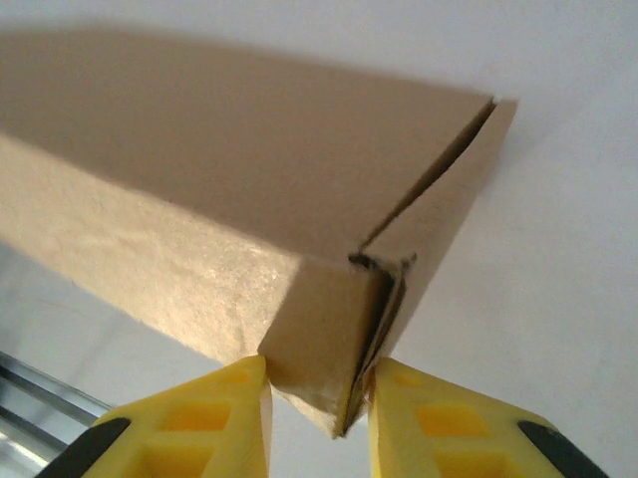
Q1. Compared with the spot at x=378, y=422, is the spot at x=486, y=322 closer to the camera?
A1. no

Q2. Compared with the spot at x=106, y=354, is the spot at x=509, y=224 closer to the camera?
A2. yes

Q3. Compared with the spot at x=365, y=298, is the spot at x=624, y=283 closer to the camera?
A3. no

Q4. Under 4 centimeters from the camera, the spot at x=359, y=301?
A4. no

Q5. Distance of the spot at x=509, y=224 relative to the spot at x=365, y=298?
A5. 15.8 centimeters

